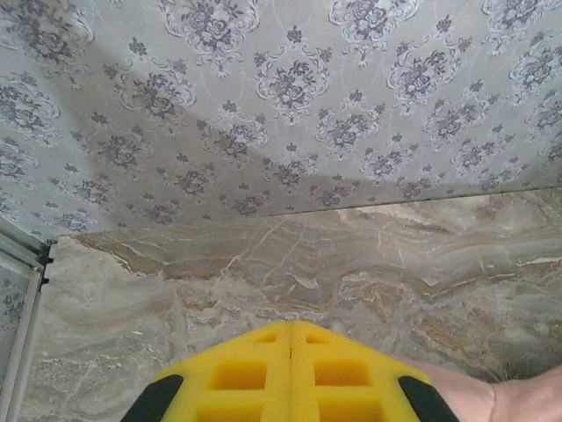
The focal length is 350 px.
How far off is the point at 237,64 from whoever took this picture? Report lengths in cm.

27.2 centimetres.

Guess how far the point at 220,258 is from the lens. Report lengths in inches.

18.2 inches.

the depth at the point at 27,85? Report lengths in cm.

26.8 centimetres.

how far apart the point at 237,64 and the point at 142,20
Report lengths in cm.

7.3 centimetres.

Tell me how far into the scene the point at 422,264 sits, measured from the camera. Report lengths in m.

0.457 metres.

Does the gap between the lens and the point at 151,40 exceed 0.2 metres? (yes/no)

Yes.

